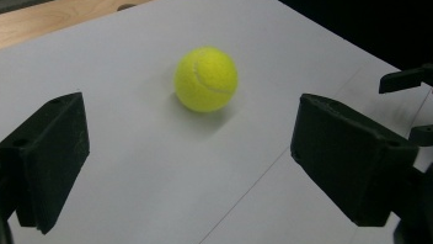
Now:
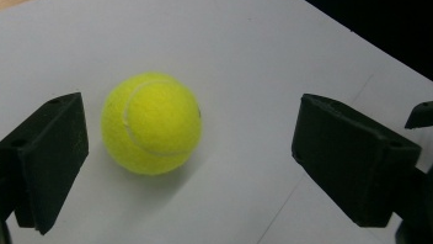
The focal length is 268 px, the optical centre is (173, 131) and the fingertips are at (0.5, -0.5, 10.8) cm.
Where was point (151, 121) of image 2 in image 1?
[210, 68]
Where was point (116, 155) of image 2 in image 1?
[185, 94]
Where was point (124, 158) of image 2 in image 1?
[190, 95]
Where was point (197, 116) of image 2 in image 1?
[236, 72]
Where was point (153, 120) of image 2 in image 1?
[211, 68]
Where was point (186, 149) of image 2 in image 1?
[229, 90]
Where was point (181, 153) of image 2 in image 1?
[226, 93]
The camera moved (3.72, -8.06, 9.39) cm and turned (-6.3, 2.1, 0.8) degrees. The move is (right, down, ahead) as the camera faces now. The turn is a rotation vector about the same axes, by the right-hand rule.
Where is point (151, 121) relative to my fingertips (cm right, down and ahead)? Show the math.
Match in image 1: (210, 68)
Lens distortion: small
Corrected for the turn = (210, 68) rotated by (6.3, -2.1, -0.8) degrees = (200, 36)
Shift in y = 36 - 121 = -85 px
Pixels from centre = 36 - 131 = -95 px
Depth = (focal length * move down - pixels from centre * move ahead) / shift = (268 * (-8.06) - (-95) * 9.39) / (-85) = (-2160.08 - (-892.05)) / (-85) = -1268.03 / (-85) = 14.9 cm
Right of the camera = (x - centre x) * depth / focal length = (151 - 173) * 14.9 / 268 = -1.2 cm
Down from the camera = (y - centre y) * depth / focal length = (121 - 131) * 14.9 / 268 = -0.6 cm
From the fingertips = (right, down, depth) - fingertips = (-1.2, -0.6, 14.9) - (0.5, -0.5, 10.8) = (-1.7, -0.1, 4.1) cm
Between the fingers? no
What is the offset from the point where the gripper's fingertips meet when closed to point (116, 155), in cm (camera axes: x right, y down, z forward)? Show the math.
Match in image 1: (185, 94)
Lens distortion: small
Corrected for the turn = (185, 94) rotated by (6.3, -2.1, -0.8) degrees = (175, 63)
Shift in y = 63 - 155 = -92 px
Pixels from centre = 63 - 131 = -68 px
Depth = (focal length * move down - pixels from centre * move ahead) / shift = (268 * (-8.06) - (-68) * 9.39) / (-92) = (-2160.08 - (-638.52)) / (-92) = -1521.56 / (-92) = 16.5 cm
Right of the camera = (x - centre x) * depth / focal length = (116 - 173) * 16.5 / 268 = -3.5 cm
Down from the camera = (y - centre y) * depth / focal length = (155 - 131) * 16.5 / 268 = 1.5 cm
From the fingertips = (right, down, depth) - fingertips = (-3.5, 1.5, 16.5) - (0.5, -0.5, 10.8) = (-4.0, 2.0, 5.7) cm
Between the fingers? no
